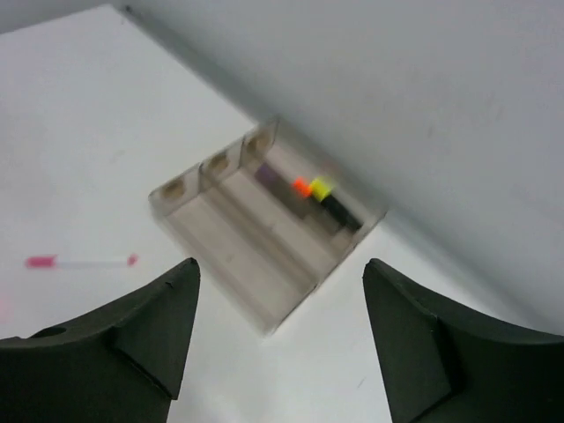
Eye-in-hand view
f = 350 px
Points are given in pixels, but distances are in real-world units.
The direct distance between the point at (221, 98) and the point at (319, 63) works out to 190 mm.
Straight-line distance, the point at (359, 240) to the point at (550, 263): 268 mm.
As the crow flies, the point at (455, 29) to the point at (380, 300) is 400 mm.
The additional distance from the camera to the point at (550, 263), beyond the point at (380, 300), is 358 mm.
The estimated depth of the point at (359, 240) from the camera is 515 mm.
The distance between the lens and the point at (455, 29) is 396 mm.
